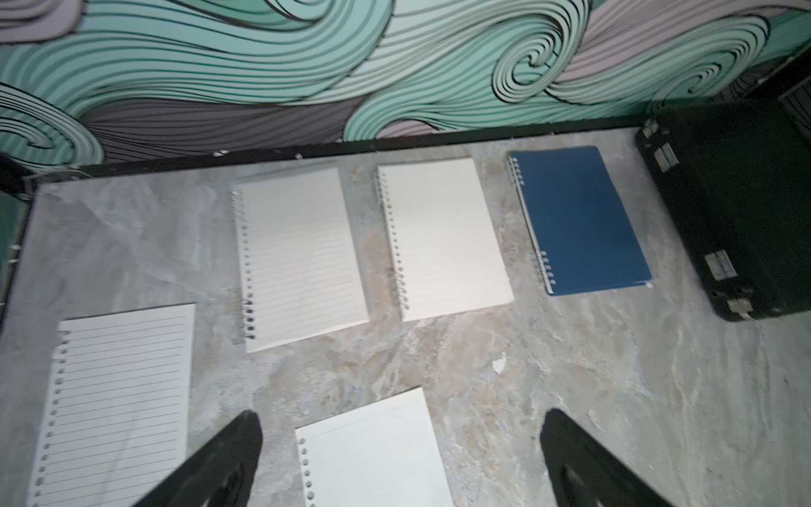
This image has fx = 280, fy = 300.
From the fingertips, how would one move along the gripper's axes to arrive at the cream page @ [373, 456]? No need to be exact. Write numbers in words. left by three centimetres / down by twenty-three centimetres / forward by twelve centimetres
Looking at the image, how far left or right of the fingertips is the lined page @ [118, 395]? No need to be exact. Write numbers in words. left by thirty-one centimetres
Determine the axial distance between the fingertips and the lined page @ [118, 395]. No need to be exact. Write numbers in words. fifteen centimetres
